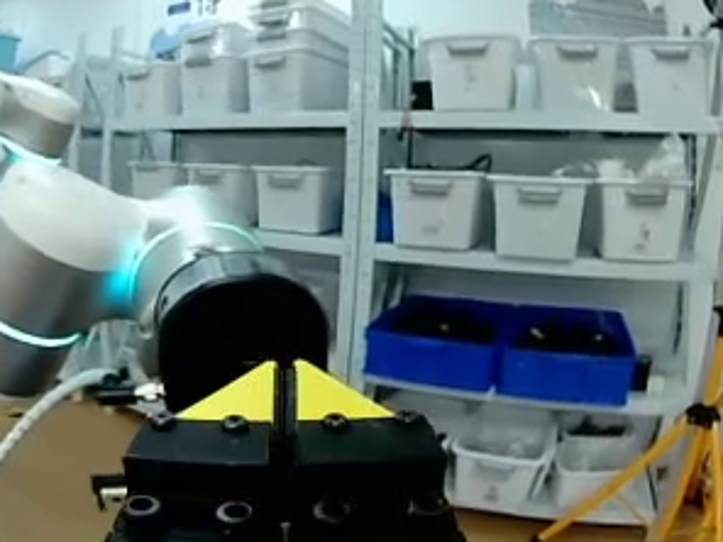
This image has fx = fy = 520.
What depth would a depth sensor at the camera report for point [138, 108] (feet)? 6 ft
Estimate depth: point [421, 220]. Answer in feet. 5 ft
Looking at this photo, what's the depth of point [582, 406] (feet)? 5 ft
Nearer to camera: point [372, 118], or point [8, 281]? point [8, 281]
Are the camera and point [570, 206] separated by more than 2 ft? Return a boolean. true
